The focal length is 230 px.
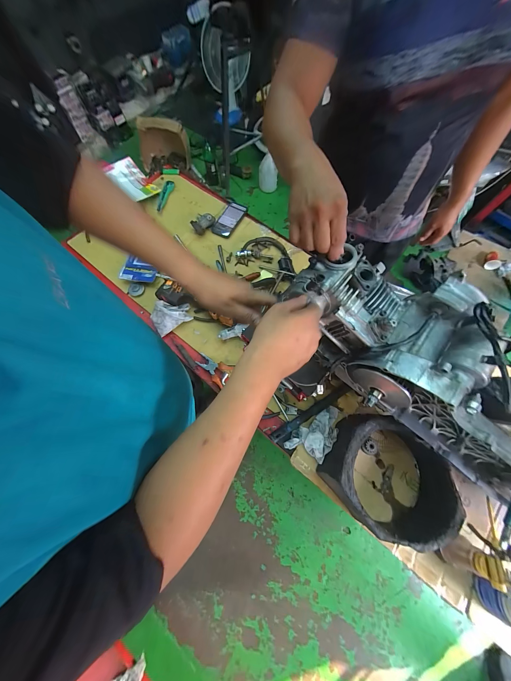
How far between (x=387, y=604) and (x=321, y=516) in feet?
1.448

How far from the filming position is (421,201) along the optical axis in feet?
2.073

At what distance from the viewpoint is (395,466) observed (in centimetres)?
63.0

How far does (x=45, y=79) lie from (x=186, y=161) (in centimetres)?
103.3

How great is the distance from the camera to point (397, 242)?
75.2cm

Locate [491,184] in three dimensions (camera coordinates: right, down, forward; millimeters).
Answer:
(1576, -1042, 1539)

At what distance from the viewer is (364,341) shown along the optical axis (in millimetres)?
395

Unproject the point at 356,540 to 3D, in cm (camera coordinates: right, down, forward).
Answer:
(49.1, 97.5, 112.3)

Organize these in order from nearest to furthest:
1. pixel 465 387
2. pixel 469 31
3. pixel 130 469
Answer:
pixel 130 469, pixel 465 387, pixel 469 31

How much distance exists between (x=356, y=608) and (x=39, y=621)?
1.505m

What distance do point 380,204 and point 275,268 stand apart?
1.171 feet

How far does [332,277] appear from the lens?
37.3 centimetres

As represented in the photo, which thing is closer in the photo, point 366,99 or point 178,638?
point 366,99

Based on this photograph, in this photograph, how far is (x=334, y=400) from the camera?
2.251ft

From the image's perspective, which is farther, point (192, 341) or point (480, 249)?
point (480, 249)

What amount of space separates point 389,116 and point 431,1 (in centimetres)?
12.9

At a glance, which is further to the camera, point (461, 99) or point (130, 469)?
point (461, 99)

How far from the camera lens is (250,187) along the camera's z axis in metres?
2.050

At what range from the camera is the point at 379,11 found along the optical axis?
0.368 m

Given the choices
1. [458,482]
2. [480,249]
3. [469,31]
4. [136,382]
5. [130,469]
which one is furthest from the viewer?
[480,249]

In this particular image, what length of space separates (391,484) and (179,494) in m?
0.632

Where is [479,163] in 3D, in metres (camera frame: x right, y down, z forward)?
(0.624, -0.494, 0.642)

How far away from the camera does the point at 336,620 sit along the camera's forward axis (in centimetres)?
103.7
